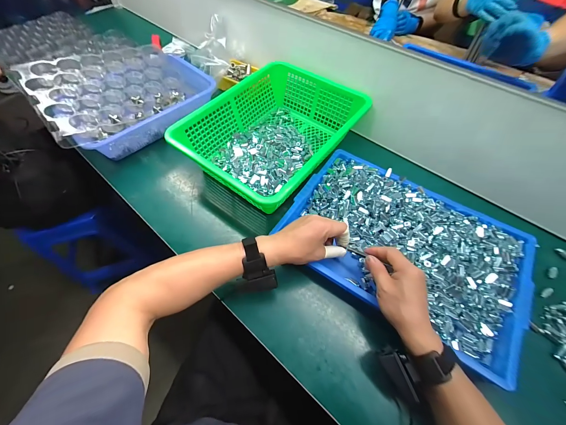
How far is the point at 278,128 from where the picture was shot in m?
0.685

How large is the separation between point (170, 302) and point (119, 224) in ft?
2.500

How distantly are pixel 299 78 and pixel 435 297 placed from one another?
1.962 ft

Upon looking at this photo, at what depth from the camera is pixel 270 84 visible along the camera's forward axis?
68.5cm

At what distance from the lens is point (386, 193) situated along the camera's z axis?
52.2cm

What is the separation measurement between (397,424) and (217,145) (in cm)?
64.2

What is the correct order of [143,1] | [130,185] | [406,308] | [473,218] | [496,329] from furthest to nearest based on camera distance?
[143,1] > [130,185] > [473,218] > [496,329] > [406,308]

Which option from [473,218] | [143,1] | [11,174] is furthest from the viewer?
[143,1]

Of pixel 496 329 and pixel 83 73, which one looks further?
pixel 83 73

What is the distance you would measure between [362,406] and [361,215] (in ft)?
1.059

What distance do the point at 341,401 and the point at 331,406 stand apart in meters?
0.018

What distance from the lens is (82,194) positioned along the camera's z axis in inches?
32.61

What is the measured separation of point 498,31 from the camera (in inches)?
20.10

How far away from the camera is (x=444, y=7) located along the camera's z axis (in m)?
0.885

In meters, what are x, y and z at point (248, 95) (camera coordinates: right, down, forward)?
(-0.090, -0.307, 0.647)

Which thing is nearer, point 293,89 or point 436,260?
point 436,260

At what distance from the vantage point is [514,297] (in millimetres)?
420

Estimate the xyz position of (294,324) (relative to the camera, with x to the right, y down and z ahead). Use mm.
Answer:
(20, 197, 435)

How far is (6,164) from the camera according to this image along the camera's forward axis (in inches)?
26.49

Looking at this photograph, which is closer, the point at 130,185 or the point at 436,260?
the point at 436,260

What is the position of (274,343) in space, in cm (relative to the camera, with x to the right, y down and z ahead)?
(-1.4, 22.1, 41.7)

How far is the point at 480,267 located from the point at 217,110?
0.634 metres

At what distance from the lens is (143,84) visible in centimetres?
67.6
